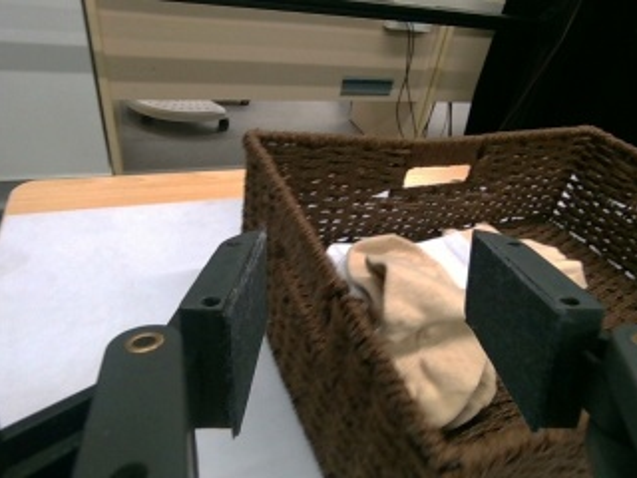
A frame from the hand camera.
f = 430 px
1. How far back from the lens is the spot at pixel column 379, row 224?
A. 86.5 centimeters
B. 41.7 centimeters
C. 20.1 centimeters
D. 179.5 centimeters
B
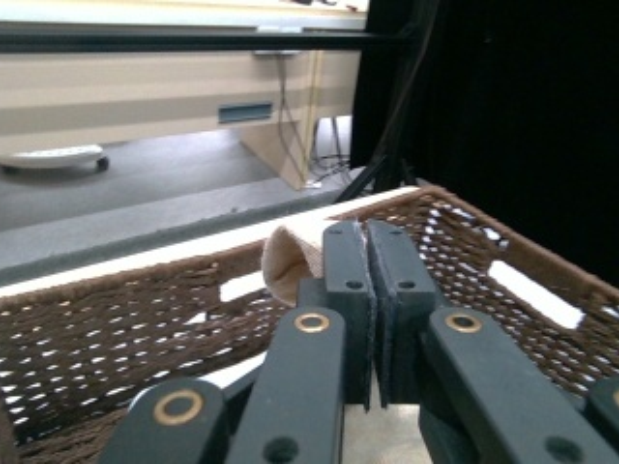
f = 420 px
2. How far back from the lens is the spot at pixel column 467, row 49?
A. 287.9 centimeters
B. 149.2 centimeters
B
